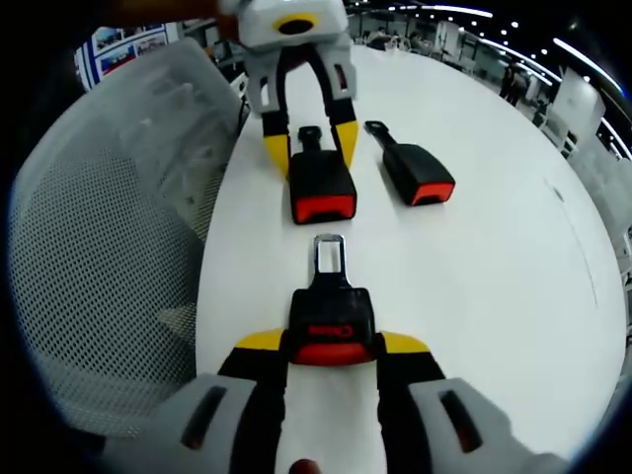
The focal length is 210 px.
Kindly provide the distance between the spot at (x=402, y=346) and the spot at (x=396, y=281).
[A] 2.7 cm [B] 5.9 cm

B

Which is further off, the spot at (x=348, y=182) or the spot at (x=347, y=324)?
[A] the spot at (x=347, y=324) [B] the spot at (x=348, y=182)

B

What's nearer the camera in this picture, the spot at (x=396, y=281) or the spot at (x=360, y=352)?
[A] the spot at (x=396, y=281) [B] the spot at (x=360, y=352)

B

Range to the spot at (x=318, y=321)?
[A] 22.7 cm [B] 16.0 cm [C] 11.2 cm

C

